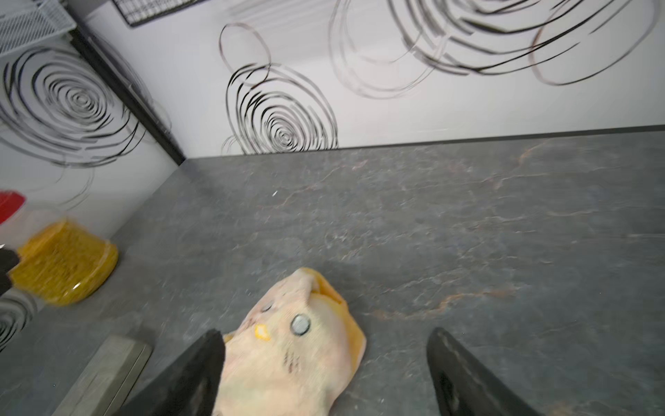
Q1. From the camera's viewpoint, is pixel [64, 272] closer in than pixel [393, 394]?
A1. no

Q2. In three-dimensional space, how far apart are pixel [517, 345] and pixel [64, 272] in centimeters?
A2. around 71.2 cm

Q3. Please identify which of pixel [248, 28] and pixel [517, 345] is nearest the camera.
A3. pixel [517, 345]

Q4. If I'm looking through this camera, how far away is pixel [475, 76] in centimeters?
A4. around 39.4 cm

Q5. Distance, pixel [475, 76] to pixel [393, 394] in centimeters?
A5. around 45.5 cm

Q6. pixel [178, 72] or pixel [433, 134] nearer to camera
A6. pixel [433, 134]

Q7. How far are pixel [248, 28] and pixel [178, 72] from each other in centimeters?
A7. around 25.7 cm

